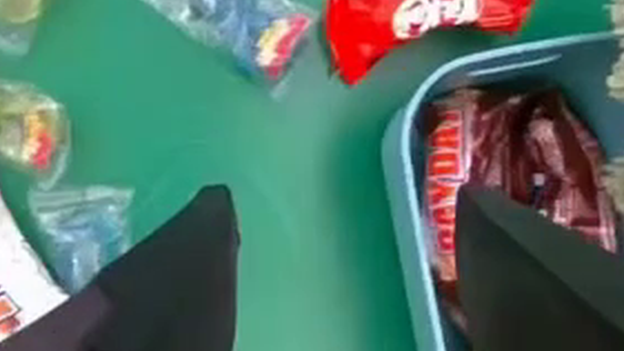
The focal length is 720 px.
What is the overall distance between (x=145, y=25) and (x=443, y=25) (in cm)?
12.0

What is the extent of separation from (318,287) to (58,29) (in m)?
0.141

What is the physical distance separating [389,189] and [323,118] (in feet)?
0.128

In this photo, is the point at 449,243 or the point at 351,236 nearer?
the point at 449,243

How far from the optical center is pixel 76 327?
0.212 feet

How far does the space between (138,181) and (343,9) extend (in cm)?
10.2

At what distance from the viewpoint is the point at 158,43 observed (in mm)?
273

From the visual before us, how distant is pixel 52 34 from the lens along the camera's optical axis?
26.6 cm

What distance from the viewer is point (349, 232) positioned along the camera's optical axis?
28.8 centimetres

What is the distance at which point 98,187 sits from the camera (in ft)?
0.884

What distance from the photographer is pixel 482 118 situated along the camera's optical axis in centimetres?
27.1

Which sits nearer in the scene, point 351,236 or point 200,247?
point 200,247

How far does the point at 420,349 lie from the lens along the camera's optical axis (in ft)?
0.895

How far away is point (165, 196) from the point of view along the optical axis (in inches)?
10.82

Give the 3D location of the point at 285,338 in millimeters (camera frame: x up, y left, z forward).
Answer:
(-62, 11, 284)

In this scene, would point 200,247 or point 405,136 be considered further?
point 405,136

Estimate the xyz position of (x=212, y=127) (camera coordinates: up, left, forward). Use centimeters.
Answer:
(1.9, 3.9, 27.8)

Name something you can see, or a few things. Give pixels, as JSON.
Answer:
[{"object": "blue basket", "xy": [423, 214]}]
